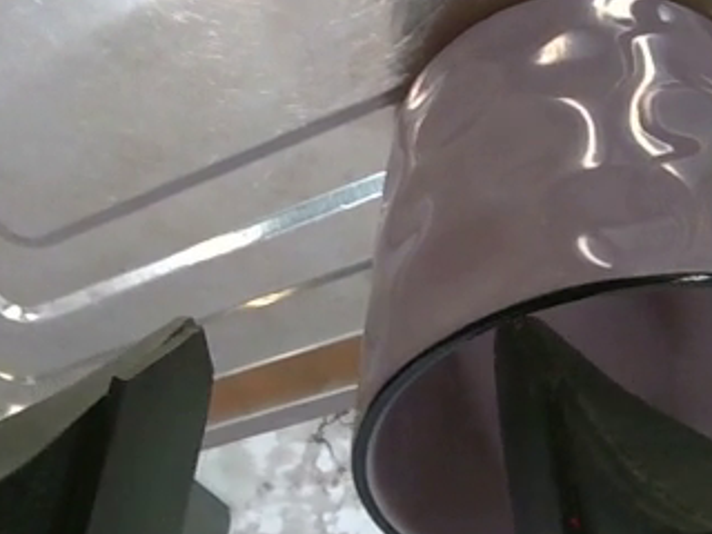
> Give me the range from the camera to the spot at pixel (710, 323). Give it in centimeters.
17.2 centimeters
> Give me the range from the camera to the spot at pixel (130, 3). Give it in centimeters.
18.1 centimeters
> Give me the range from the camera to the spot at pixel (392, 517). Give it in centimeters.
15.1 centimeters
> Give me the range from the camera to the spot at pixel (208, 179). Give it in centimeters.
21.3 centimeters
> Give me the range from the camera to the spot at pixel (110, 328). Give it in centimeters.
25.5 centimeters
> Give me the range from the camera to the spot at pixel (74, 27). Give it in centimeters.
18.6 centimeters
